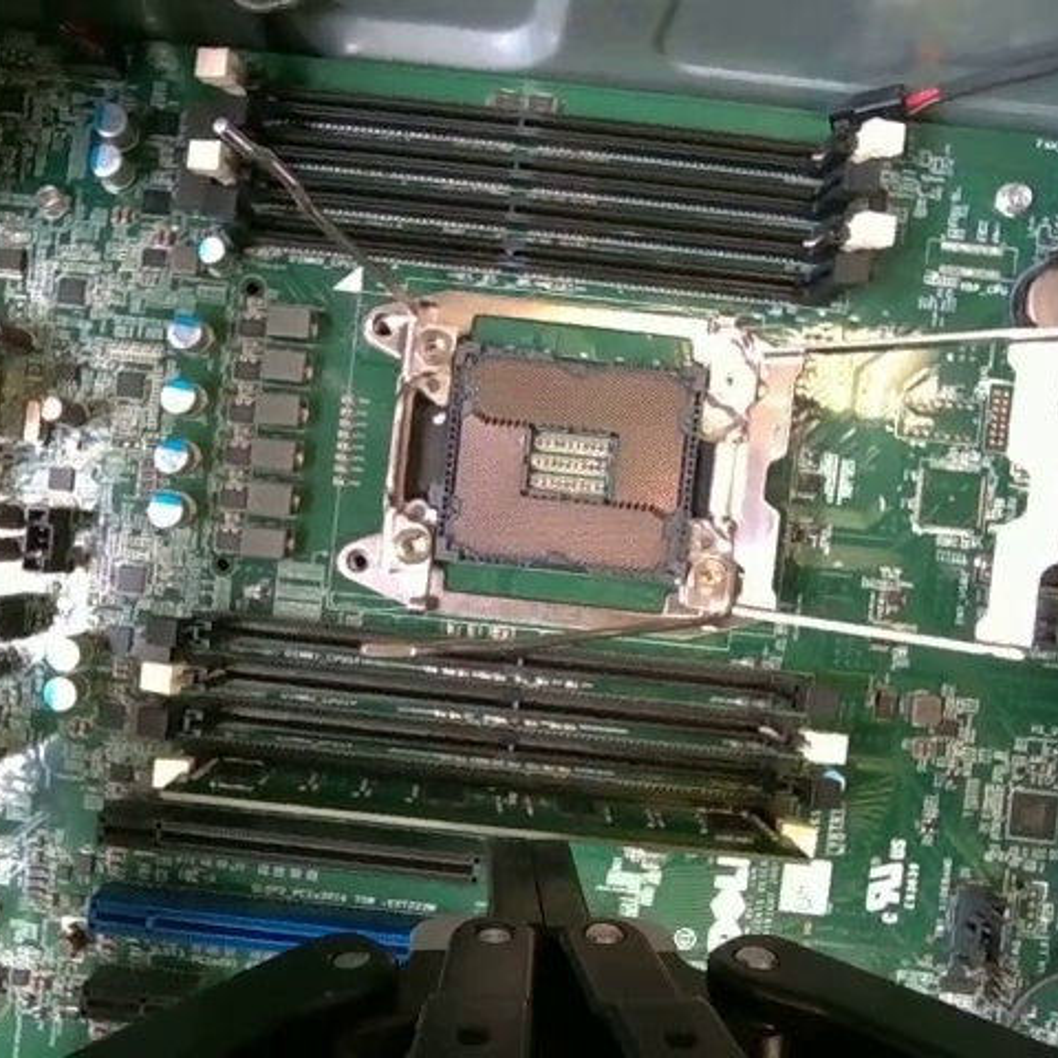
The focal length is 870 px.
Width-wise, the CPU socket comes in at six centimetres.
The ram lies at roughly nineteen centimetres from the camera.
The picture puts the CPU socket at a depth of twenty-one centimetres.
